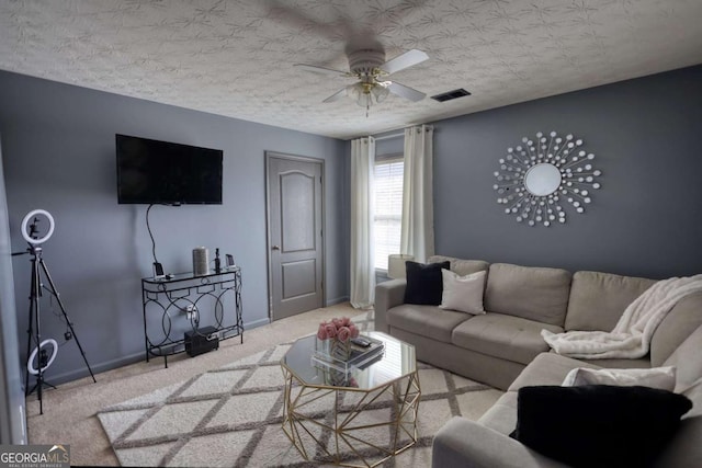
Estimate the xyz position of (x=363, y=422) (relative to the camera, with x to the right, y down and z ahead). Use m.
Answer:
(0.08, 1.26, 2.22)

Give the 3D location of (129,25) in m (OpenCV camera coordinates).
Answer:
(-1.23, -1.16, 1.86)

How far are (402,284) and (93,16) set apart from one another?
307cm

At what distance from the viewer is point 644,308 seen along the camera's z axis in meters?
2.27

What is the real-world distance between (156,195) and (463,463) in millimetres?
3108

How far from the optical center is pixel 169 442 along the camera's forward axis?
2.03 metres

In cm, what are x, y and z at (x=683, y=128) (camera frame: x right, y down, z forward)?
(259, -82, 259)

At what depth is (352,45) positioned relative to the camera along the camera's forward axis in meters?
2.10

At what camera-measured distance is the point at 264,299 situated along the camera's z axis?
4211 mm

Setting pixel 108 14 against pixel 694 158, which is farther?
pixel 694 158

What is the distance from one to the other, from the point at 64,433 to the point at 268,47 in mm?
2795

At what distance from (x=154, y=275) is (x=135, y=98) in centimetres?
167

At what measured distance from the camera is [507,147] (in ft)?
11.5

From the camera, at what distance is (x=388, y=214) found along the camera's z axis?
468cm

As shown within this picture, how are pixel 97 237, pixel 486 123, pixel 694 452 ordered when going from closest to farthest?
pixel 694 452 → pixel 97 237 → pixel 486 123

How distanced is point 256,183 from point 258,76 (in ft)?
5.41

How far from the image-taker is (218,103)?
326cm

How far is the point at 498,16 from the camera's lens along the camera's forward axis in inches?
72.4

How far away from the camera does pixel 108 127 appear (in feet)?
9.66

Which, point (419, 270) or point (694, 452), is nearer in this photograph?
point (694, 452)

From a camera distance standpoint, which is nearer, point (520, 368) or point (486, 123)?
point (520, 368)

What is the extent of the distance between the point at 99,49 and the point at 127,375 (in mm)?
2560

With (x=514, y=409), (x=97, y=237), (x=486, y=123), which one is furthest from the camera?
(x=486, y=123)
